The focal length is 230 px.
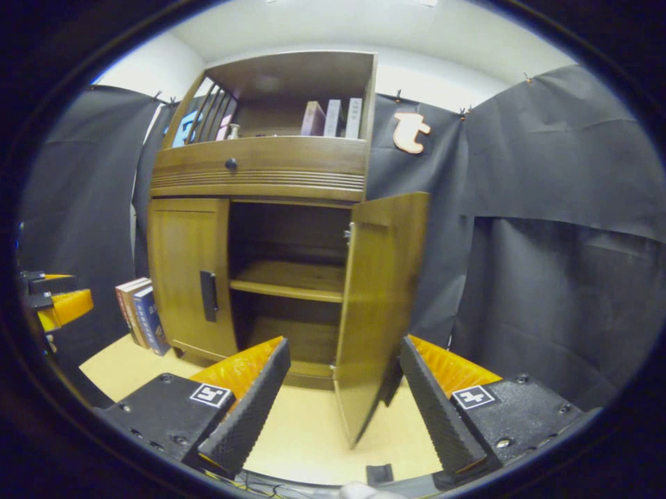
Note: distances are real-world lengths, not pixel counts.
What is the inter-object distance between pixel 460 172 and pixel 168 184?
4.178 feet

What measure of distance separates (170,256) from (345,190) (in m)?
0.486

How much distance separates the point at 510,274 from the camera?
1.971 feet

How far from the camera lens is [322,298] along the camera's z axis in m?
0.475

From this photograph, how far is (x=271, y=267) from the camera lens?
63.6 centimetres

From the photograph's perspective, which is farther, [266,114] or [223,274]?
[266,114]

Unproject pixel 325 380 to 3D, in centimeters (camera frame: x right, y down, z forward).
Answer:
(-3.2, 48.8, 61.0)

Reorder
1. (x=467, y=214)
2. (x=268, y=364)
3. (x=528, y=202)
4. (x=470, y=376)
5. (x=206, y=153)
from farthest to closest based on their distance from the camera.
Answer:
(x=467, y=214) > (x=528, y=202) > (x=206, y=153) > (x=268, y=364) > (x=470, y=376)

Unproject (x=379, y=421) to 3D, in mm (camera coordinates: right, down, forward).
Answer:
(119, 538, 422)

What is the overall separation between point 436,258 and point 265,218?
827mm

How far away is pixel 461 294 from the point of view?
1012 mm

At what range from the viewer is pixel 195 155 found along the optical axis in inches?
17.06

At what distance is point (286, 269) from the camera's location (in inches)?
24.66

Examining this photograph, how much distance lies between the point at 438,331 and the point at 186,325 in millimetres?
1166

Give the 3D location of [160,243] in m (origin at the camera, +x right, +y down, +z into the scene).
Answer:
(-0.467, -0.022, 0.462)

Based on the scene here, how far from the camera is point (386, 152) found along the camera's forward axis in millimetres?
973

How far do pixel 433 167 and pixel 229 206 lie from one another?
979 mm

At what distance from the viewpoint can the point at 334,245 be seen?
772mm

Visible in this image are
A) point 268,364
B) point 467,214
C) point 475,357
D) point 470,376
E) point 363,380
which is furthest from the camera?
point 467,214

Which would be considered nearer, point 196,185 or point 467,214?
point 196,185

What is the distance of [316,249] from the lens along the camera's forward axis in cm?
77.8

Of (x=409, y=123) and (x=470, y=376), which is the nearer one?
(x=470, y=376)

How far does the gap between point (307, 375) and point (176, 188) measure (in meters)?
0.671
